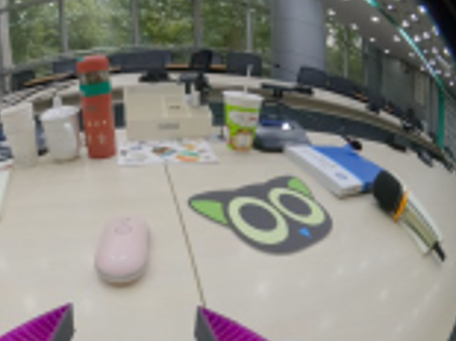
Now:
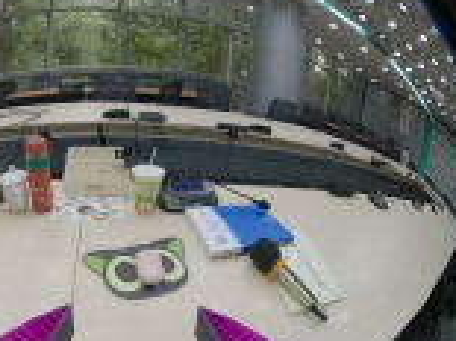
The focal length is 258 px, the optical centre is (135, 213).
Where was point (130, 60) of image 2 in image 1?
[147, 43]
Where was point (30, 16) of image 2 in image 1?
[39, 6]
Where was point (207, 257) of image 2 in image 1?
[335, 196]
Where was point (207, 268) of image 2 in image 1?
[341, 209]
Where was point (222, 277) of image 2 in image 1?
[359, 218]
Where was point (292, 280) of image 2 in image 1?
[418, 217]
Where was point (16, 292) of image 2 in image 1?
[86, 265]
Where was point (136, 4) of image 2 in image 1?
out of view
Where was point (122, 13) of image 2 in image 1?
out of view
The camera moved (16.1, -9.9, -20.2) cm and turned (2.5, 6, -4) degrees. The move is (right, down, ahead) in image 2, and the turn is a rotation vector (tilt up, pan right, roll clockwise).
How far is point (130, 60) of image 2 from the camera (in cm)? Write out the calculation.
Match in image 1: (147, 43)
Lens distortion: too large to triangulate
Estimated depth ~ 464.3 cm
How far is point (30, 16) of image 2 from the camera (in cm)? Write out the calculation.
Match in image 1: (39, 6)
Lens distortion: too large to triangulate
Estimated depth ~ 366.7 cm
